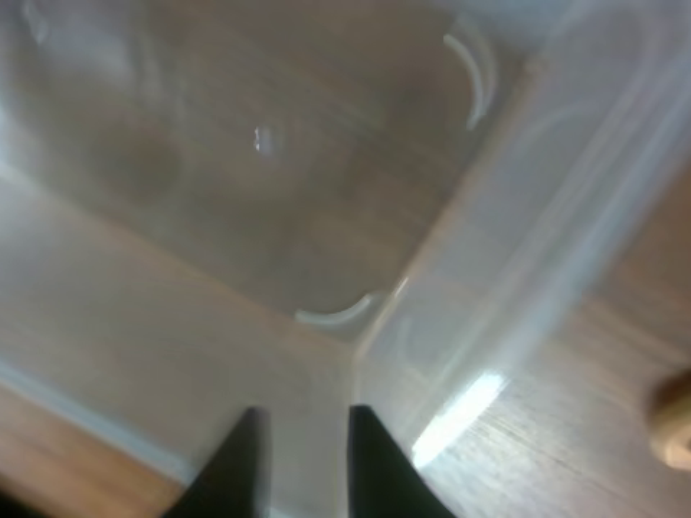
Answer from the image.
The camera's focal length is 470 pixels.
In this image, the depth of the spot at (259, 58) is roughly 19.9 centimetres.
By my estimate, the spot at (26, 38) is 20.6 centimetres from the camera.
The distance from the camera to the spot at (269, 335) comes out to 24.5 centimetres.
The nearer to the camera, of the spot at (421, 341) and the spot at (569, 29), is the spot at (569, 29).
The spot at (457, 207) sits 21.3 centimetres from the camera.
